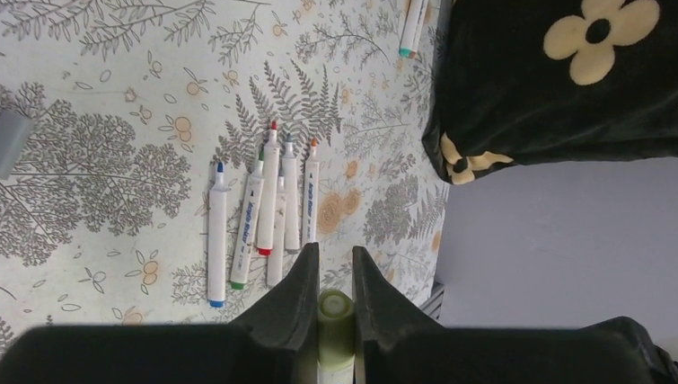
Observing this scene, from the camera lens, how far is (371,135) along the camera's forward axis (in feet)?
1.458

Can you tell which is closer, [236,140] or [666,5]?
[236,140]

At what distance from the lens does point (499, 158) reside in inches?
23.03

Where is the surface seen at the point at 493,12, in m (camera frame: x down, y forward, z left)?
(-0.227, 0.487, -0.195)

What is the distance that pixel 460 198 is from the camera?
2.491 feet

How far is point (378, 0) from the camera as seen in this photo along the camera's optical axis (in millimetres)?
402

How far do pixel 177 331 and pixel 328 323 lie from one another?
0.089 metres

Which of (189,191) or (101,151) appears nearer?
(101,151)

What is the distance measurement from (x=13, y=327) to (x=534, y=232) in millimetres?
725

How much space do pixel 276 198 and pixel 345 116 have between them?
0.406 ft

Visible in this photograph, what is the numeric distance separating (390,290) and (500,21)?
0.490 meters

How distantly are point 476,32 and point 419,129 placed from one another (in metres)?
0.143

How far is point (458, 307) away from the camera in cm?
80.9

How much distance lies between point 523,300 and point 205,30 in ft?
2.377

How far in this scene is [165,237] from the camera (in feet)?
0.846

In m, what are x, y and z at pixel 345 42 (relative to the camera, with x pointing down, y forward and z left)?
(-0.142, 0.372, -0.006)

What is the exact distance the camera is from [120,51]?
0.697 feet

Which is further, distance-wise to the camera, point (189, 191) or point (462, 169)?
point (462, 169)

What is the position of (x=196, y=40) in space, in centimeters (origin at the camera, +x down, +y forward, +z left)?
(-9.6, 24.7, 9.0)

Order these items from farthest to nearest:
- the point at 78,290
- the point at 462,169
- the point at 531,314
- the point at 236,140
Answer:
1. the point at 531,314
2. the point at 462,169
3. the point at 236,140
4. the point at 78,290

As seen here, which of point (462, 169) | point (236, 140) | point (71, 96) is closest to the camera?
point (71, 96)

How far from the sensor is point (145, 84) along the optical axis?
0.227 meters

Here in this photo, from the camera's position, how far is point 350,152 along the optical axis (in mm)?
420
